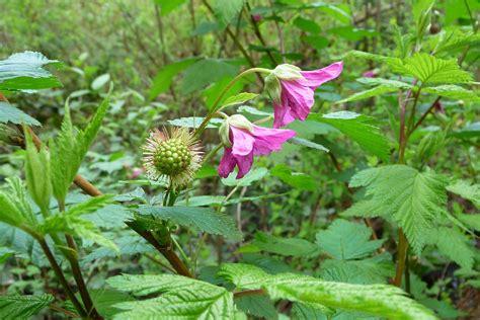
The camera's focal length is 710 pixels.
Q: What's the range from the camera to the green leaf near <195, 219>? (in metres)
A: 0.257 metres or so.
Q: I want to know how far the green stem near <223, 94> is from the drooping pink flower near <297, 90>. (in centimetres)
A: Around 2.9 centimetres, point to point.
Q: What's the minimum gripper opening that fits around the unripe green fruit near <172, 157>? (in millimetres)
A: It measures about 14 millimetres.
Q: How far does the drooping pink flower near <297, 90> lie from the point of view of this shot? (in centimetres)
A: I'd estimate 28.0 centimetres.
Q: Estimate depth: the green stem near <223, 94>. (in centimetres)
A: Depth: 27.7 centimetres.
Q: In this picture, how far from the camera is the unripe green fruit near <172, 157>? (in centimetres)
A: The unripe green fruit near <172, 157> sits about 26.8 centimetres away.
